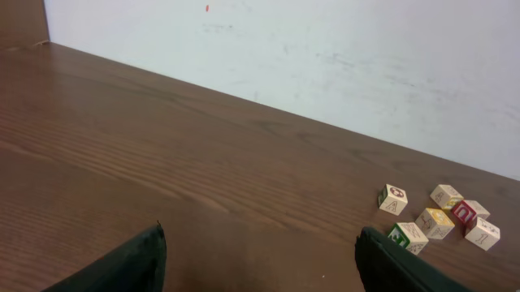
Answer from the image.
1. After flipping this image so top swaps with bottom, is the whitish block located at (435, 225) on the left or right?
Right.
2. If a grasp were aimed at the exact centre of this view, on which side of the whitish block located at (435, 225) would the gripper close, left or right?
Left.
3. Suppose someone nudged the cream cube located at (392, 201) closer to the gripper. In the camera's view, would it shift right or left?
Left.
